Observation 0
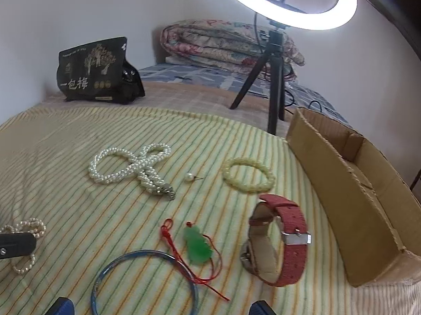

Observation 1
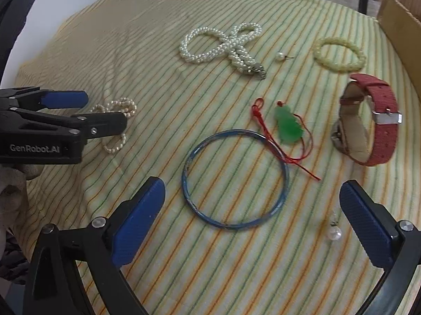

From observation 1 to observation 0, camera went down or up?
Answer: Up
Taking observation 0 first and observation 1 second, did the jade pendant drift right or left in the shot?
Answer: Right
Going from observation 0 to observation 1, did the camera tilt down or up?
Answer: Down
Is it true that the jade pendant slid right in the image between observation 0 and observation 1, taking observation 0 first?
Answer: Yes
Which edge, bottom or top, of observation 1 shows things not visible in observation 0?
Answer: Bottom
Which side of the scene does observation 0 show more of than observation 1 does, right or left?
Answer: Right
